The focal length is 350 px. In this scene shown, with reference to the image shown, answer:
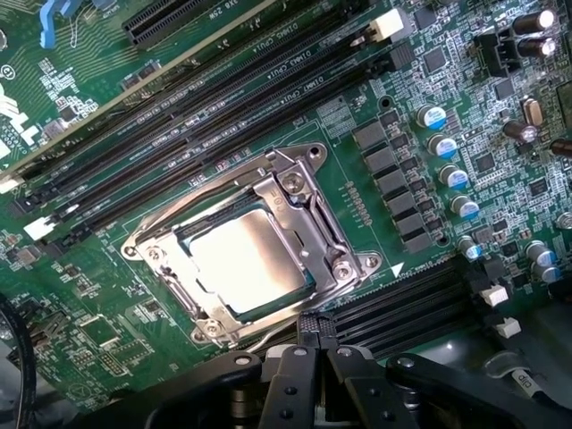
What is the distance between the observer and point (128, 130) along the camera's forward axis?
0.442 feet

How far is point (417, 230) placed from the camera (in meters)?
0.146

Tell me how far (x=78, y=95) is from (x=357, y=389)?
5.46 inches

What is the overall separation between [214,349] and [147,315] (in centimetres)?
3.7

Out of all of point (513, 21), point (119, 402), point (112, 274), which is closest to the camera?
point (119, 402)

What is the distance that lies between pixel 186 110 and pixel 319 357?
0.099m

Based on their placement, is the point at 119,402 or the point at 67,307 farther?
the point at 67,307

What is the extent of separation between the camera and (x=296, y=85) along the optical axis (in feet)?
0.421

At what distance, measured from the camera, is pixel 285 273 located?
152 millimetres

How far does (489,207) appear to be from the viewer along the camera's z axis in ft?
0.481

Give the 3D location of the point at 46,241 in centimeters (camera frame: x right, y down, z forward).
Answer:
(-10.8, 1.1, 15.8)

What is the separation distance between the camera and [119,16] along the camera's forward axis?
121 mm

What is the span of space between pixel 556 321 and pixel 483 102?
108 millimetres

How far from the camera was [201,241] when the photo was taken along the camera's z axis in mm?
148

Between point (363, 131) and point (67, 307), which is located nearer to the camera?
point (363, 131)

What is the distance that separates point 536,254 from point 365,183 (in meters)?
0.081

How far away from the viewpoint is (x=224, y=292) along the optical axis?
0.516ft

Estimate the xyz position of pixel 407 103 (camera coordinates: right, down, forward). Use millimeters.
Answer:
(45, -43, 131)

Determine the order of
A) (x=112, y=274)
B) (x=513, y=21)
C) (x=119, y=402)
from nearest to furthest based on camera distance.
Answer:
(x=119, y=402) < (x=513, y=21) < (x=112, y=274)

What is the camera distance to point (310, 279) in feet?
0.507

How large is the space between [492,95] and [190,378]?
0.139 m

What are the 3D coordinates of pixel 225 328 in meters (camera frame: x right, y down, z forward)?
(-0.028, 0.052, 0.166)

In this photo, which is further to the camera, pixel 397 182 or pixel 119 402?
pixel 397 182
